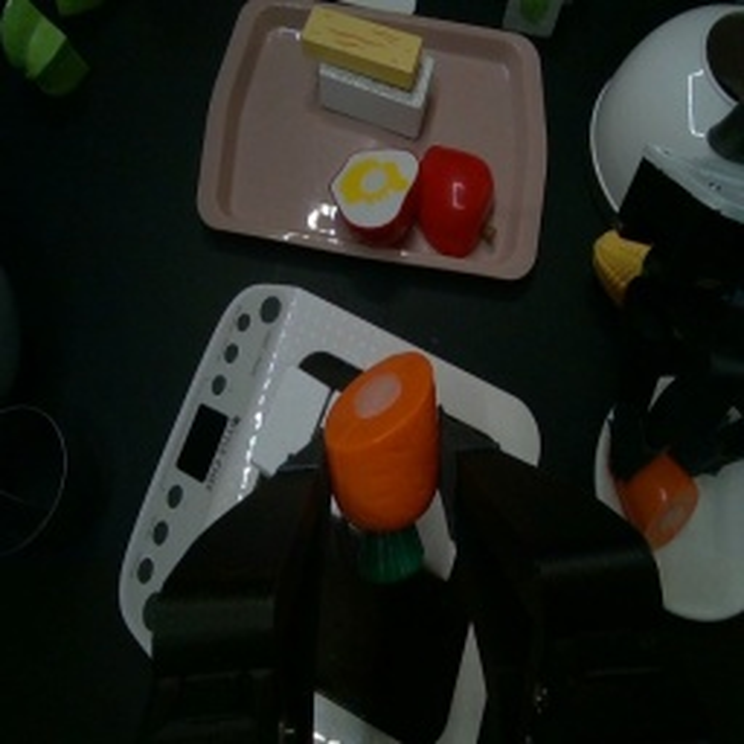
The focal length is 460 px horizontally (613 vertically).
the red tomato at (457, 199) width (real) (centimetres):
4.4
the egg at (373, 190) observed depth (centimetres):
26.3
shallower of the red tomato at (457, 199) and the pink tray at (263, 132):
red tomato
